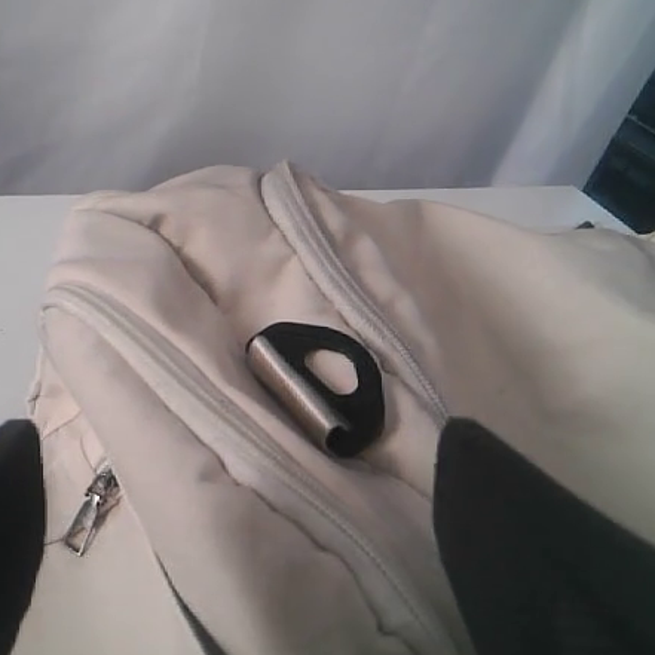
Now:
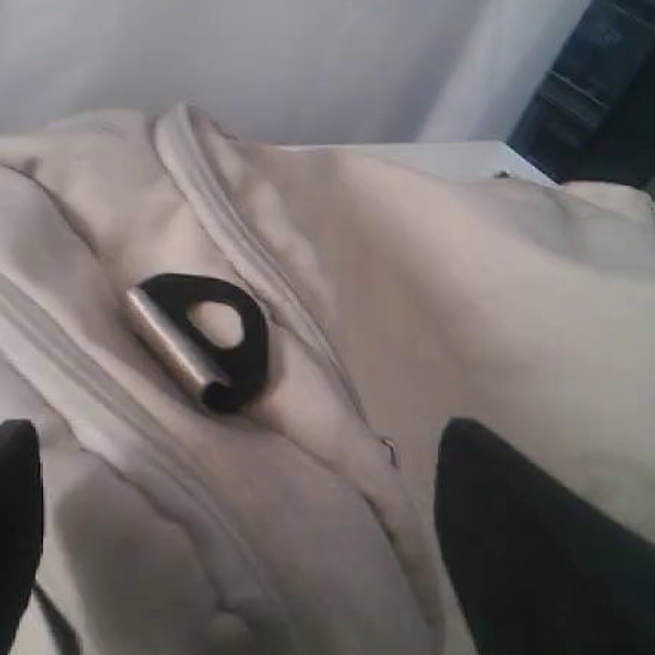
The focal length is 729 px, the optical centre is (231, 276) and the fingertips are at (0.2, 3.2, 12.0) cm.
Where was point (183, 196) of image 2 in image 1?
[292, 249]
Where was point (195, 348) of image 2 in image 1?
[316, 394]
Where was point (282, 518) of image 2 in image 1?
[416, 554]
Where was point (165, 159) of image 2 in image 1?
[274, 214]
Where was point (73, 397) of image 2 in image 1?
[223, 435]
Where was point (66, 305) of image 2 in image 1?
[203, 351]
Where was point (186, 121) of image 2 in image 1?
[290, 178]
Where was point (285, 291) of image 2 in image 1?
[392, 341]
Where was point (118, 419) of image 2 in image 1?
[265, 457]
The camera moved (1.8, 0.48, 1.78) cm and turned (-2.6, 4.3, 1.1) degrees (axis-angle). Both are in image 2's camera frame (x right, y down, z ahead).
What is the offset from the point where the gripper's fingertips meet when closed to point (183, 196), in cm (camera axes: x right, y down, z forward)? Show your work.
Same point in image 1: (292, 249)
Lens distortion: small
With the camera's turn undone = (292, 249) rotated by (2.6, -4.3, -1.1) degrees = (236, 215)
Shift in x = 236 - 183 = 53 px
Pixels from centre = 236 - 231 = 5 px
Depth = (focal length · move right - pixels from centre · move ahead) / shift = (729 · 1.8 - 5 · 1.78) / 53 = (1312.2 - 8.9) / 53 = 1303.3 / 53 = 24.6 cm
Right of the camera = (x - centre x) · depth / focal length = (183 - 231) · 24.6 / 729 = -1.6 cm
Down from the camera = (y - centre y) · depth / focal length = (196 - 276) · 24.6 / 729 = -2.7 cm
From the fingertips = (right, down, depth) - fingertips = (-1.6, -2.7, 24.6) - (0.2, 3.2, 12.0) = (-1.8, -5.9, 12.6) cm
Is that point where the fingertips would close? no
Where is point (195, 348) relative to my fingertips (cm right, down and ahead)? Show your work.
Same point in image 1: (316, 394)
Lens distortion: small
With the camera's turn undone = (316, 394) rotated by (2.6, -4.3, -1.1) degrees = (262, 359)
Shift in x = 262 - 195 = 67 px
Pixels from centre = 262 - 231 = 31 px
Depth = (focal length · move right - pixels from centre · move ahead) / shift = (729 · 1.8 - 31 · 1.78) / 67 = (1312.2 - 55.18) / 67 = 1257.02 / 67 = 18.8 cm
Right of the camera = (x - centre x) · depth / focal length = (195 - 231) · 18.8 / 729 = -0.9 cm
Down from the camera = (y - centre y) · depth / focal length = (348 - 276) · 18.8 / 729 = 1.9 cm
From the fingertips = (right, down, depth) - fingertips = (-0.9, 1.9, 18.8) - (0.2, 3.2, 12.0) = (-1.1, -1.3, 6.8) cm
Is that point where the fingertips would close? no
